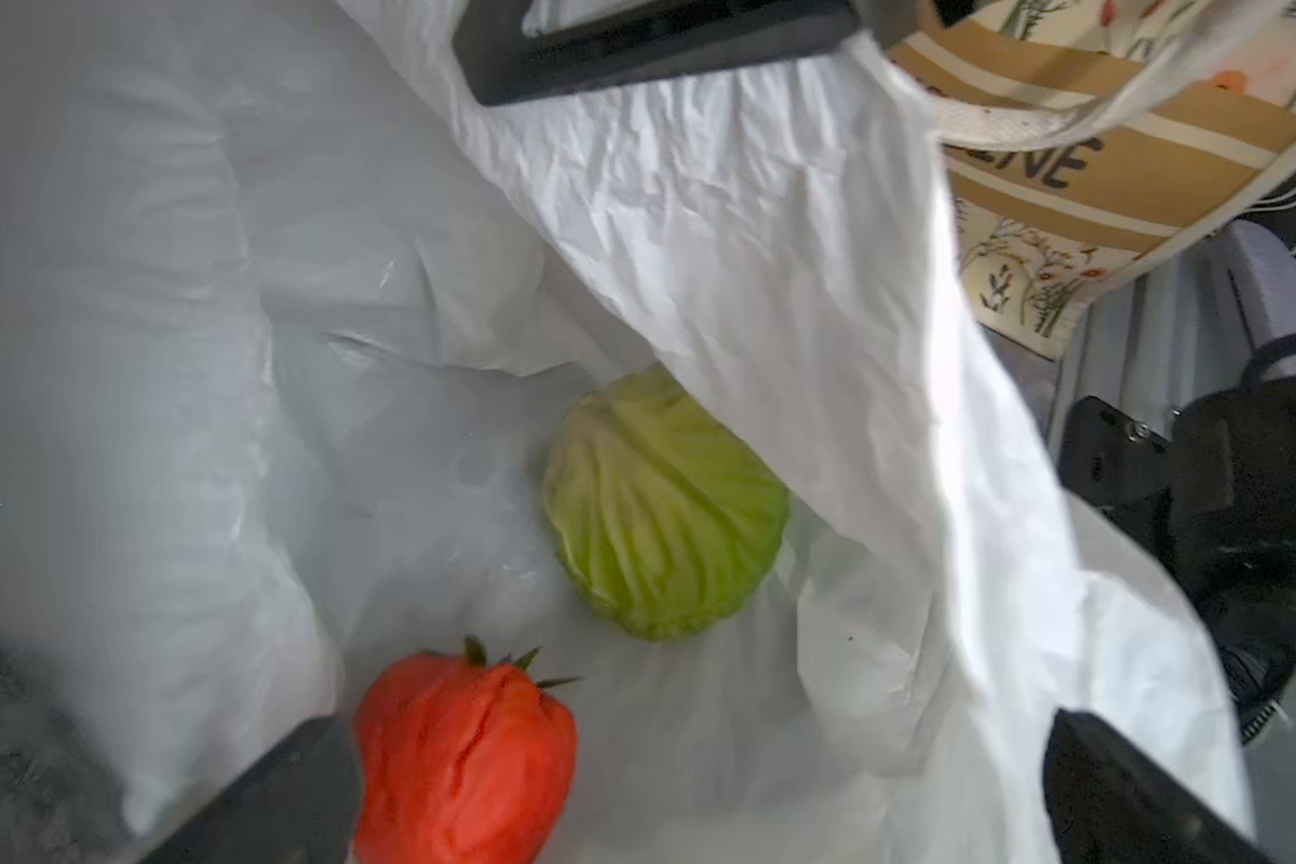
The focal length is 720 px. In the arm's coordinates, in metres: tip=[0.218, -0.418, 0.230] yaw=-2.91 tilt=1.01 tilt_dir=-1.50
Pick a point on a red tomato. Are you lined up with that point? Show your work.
Red tomato: at (462, 731)
Spot straight below the gripper: (576, 782)
Error right in the image: about -0.035 m
Error up in the image: about 0.012 m
Image right, in the arm's axes = (cos(yaw), sin(yaw)) = (cos(-2.91), sin(-2.91)) = (-0.973, -0.230)
Image up, in the arm's axes = (-sin(yaw), cos(yaw)) = (0.230, -0.973)
Move = error right * image right + error up * image up = -0.035 * (-0.973, -0.230) + 0.012 * (0.230, -0.973) = (0.037, -0.004) m
New position = tip + move = (0.218, -0.418) + (0.037, -0.004) = (0.255, -0.422) m
Length of the move = sqrt(0.037^2 + (-0.004)^2) = 0.037 m
Lined up (within 0.02 m)? 0.037 >= 0.02, so no
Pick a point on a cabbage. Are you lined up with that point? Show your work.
Cabbage: at (664, 502)
Spot straight below the gripper: (576, 782)
Error right in the image: about 0.023 m
Error up in the image: about 0.082 m
Image right, in the arm's axes = (cos(yaw), sin(yaw)) = (cos(-2.91), sin(-2.91)) = (-0.973, -0.230)
Image up, in the arm's axes = (-sin(yaw), cos(yaw)) = (0.230, -0.973)
Move = error right * image right + error up * image up = 0.023 * (-0.973, -0.230) + 0.082 * (0.230, -0.973) = (-0.004, -0.085) m
New position = tip + move = (0.218, -0.418) + (-0.004, -0.085) = (0.214, -0.503) m
Length of the move = sqrt((-0.004)^2 + (-0.085)^2) = 0.085 m
Lined up (within 0.02 m)? 0.085 >= 0.02, so no
